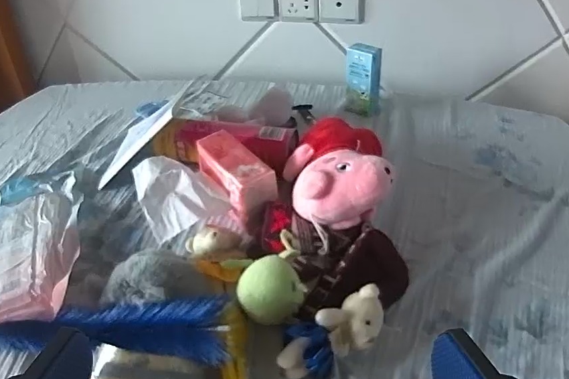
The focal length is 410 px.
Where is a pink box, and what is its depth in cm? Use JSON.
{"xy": [238, 165], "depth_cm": 47.5}
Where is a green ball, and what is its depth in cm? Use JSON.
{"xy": [268, 289], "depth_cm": 37.9}
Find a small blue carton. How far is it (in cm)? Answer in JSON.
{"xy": [363, 78], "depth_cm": 64.0}
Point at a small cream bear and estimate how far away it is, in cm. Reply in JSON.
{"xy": [355, 323], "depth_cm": 35.5}
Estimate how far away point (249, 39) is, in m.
0.86
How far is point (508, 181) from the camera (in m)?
0.54
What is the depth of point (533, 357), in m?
0.35
